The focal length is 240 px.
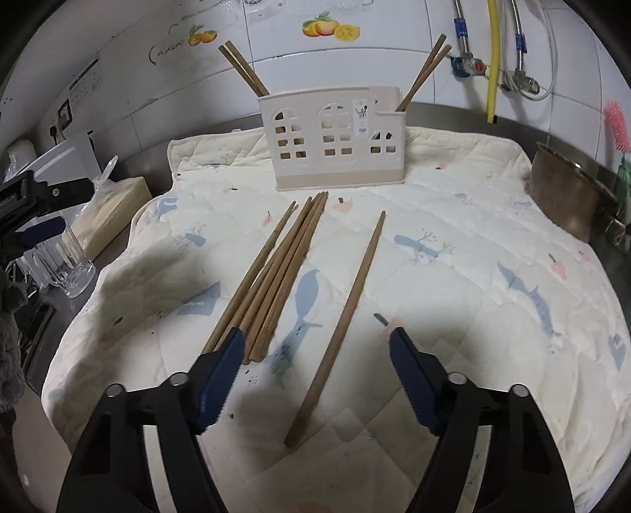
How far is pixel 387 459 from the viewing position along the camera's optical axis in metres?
0.10

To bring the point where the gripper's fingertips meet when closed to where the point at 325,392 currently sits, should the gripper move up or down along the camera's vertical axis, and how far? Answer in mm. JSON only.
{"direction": "down", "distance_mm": 38}

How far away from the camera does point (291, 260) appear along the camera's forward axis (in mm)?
221

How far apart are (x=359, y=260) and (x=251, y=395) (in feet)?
0.47

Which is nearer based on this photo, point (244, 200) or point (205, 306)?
point (205, 306)

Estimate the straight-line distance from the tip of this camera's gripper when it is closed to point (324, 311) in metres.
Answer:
0.05

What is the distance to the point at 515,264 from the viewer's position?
0.593 feet

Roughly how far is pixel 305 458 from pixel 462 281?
17.8 centimetres

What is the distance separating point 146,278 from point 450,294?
0.31 meters

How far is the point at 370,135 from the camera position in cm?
27.8

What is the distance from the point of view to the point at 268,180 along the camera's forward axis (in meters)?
0.38

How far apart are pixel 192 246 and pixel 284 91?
0.33m

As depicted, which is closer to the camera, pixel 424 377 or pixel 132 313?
pixel 424 377

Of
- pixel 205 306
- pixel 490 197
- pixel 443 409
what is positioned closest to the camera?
pixel 443 409

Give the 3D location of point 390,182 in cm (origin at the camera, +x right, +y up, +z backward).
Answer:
(10.9, 12.4, -32.3)

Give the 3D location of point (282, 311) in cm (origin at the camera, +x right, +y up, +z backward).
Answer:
(-2.5, -3.3, -18.3)

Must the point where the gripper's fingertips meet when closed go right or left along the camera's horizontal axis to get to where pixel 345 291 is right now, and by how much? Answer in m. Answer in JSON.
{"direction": "right", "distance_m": 0.023}

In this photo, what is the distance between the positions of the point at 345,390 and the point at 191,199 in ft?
1.25

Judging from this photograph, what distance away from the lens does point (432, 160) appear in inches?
14.50

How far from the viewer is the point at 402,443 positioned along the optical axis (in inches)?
4.00

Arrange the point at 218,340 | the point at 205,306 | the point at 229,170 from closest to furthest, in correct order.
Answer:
1. the point at 218,340
2. the point at 205,306
3. the point at 229,170

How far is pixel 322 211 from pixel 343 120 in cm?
12.4

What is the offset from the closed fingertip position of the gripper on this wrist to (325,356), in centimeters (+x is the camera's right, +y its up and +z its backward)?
(0.6, -2.0, -2.0)

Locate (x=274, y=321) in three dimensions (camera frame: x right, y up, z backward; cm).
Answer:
(-3.0, -3.9, -17.4)

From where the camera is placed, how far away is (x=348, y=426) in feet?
0.38

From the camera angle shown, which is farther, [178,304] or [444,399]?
[178,304]

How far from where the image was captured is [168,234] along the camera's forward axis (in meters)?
0.30
